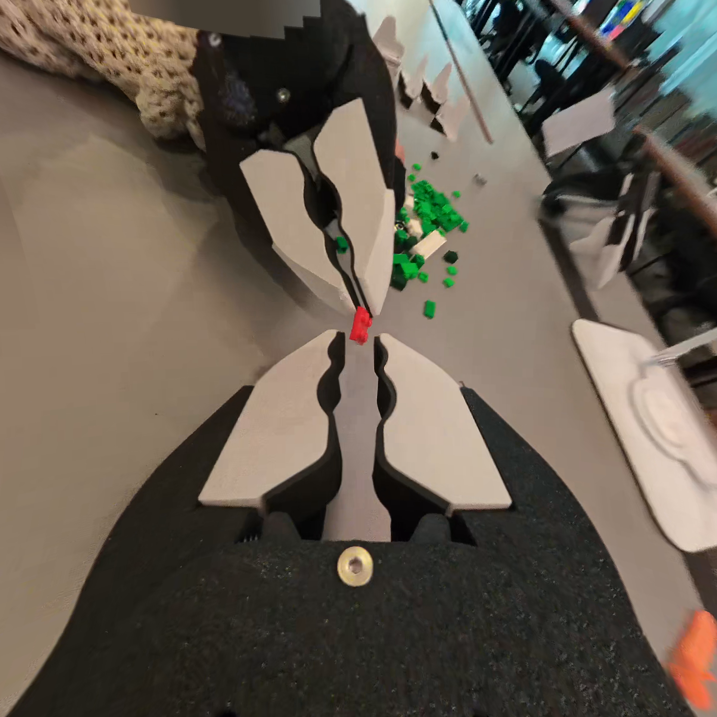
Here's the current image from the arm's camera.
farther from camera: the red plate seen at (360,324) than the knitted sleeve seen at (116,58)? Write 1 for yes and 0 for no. 0
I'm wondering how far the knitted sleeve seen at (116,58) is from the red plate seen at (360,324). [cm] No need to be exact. About 22cm, straight-line.
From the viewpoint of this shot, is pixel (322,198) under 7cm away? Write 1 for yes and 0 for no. 0
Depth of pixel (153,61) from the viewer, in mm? 179mm, roughly.
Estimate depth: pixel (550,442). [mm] I'd estimate 240mm.
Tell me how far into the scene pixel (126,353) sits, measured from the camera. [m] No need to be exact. 0.14m.
